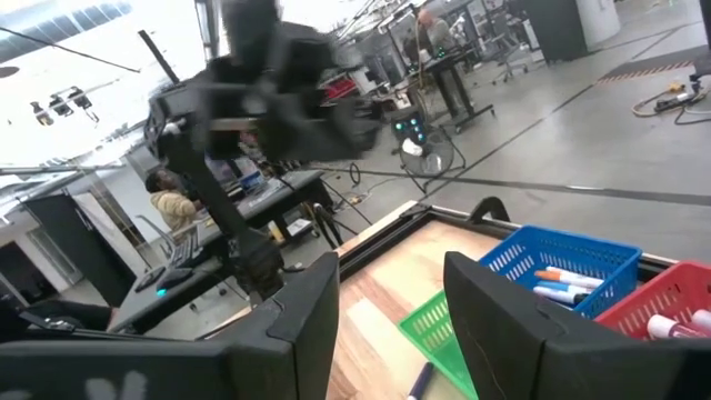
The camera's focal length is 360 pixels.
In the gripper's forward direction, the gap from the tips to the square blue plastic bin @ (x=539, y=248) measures 33 cm.
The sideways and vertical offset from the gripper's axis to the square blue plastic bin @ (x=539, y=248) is 23 cm to the right and 17 cm down.
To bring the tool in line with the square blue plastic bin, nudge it right.
